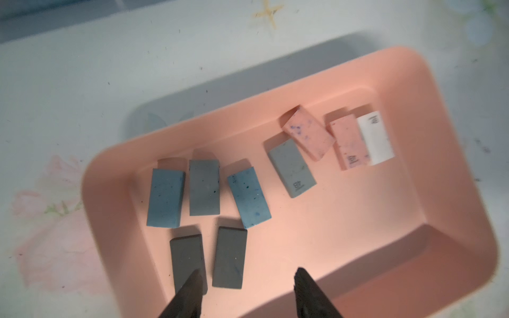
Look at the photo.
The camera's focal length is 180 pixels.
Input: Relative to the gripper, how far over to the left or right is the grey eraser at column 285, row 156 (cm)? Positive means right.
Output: 3.3
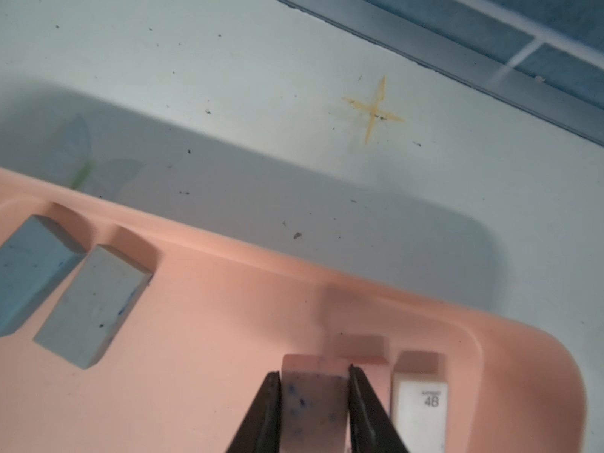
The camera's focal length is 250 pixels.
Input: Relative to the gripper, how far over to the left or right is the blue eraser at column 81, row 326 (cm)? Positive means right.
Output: -10.0
